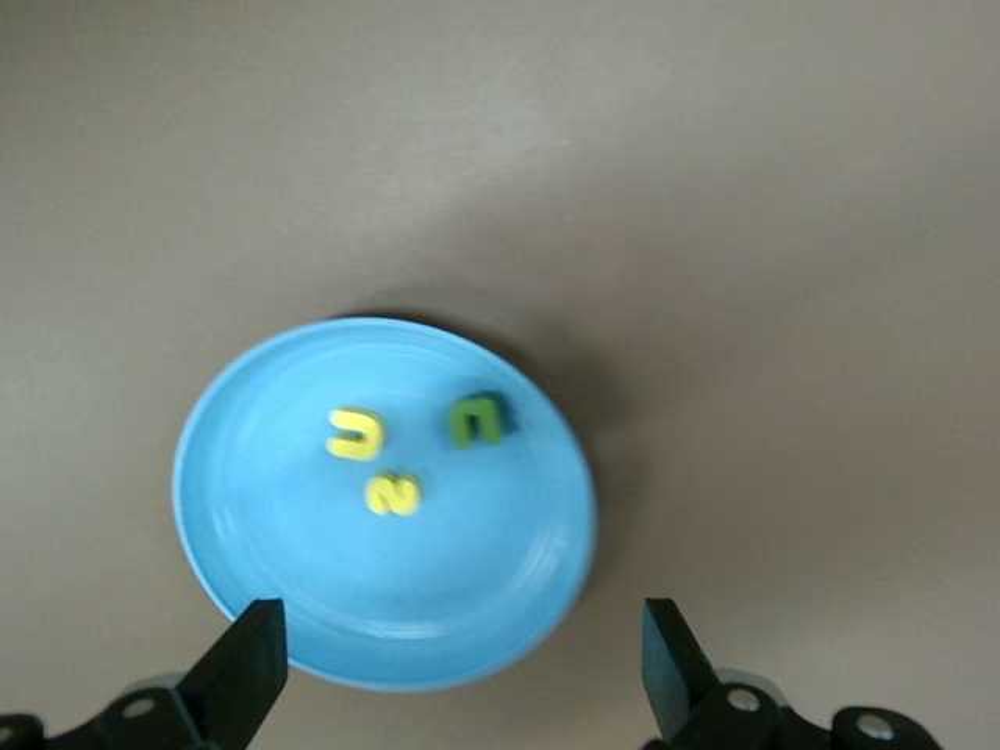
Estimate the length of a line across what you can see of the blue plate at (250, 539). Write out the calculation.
Actual span ≈ 19.8 cm
Opposite edges: (215, 378), (555, 627)
Span in pixels = √((555 − 215)² + (627 − 378)²) = 421 px
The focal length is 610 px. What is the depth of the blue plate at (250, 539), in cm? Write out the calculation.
Depth = focal length × actual span ÷ span in pixels = 610 × 19.8 ÷ 421 = 28.7 cm
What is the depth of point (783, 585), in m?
0.32
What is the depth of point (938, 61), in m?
0.24
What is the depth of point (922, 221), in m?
0.26
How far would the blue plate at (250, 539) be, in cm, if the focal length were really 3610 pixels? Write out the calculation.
Depth = focal length × actual span ÷ span in pixels = 3610 × 19.8 ÷ 421 = 169.8 cm
